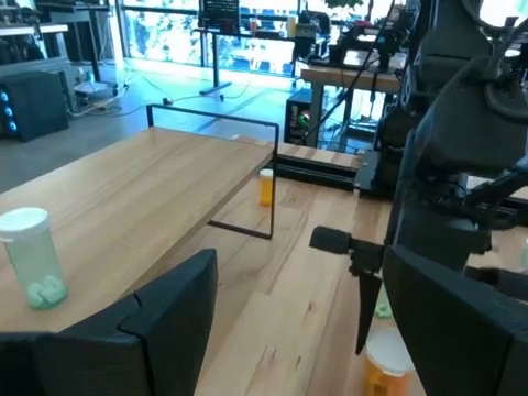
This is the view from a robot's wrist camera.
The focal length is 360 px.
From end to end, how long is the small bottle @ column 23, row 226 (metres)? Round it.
around 0.07 m

